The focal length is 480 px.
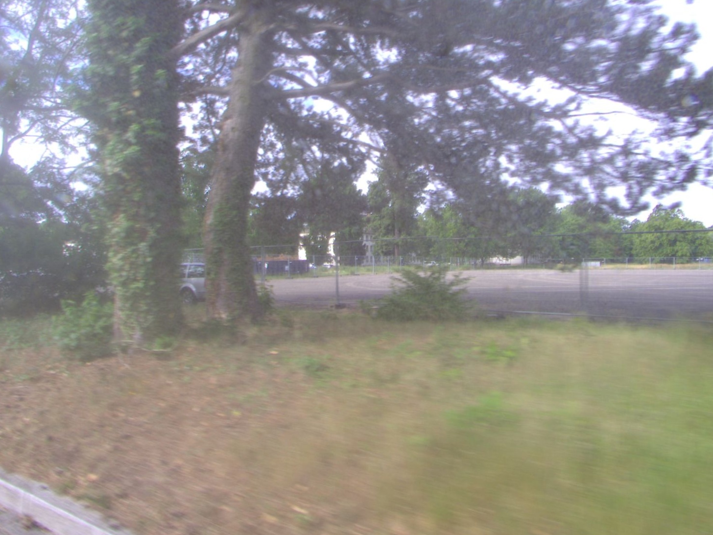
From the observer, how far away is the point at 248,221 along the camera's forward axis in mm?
8603

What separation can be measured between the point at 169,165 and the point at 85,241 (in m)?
8.78

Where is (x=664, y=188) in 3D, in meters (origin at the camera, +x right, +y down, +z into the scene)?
(5.11, -1.25, 7.95)

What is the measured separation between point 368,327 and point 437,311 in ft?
8.84

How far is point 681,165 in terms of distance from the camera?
7.88 meters

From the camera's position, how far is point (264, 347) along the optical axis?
6.17 metres

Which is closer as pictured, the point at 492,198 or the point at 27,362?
the point at 27,362

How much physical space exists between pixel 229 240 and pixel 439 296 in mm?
4492

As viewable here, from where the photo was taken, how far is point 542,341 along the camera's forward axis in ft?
21.1

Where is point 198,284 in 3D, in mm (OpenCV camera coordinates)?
(-4915, 505, 14967)

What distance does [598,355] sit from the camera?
5.75m

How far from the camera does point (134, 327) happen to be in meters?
5.87

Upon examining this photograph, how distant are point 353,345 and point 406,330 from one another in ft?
7.21

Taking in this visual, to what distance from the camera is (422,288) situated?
439 inches

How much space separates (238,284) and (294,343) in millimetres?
2133

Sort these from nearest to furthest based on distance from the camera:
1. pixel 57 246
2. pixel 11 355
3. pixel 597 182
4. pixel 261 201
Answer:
1. pixel 11 355
2. pixel 597 182
3. pixel 57 246
4. pixel 261 201

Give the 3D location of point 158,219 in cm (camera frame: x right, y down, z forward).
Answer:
(-249, -57, 605)

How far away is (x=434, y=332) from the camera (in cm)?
734

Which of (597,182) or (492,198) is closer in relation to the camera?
(597,182)

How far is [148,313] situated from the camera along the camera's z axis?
5.91m

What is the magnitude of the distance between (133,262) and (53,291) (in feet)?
29.5

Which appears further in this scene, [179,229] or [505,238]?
[505,238]

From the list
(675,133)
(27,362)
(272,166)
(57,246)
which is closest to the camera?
(27,362)
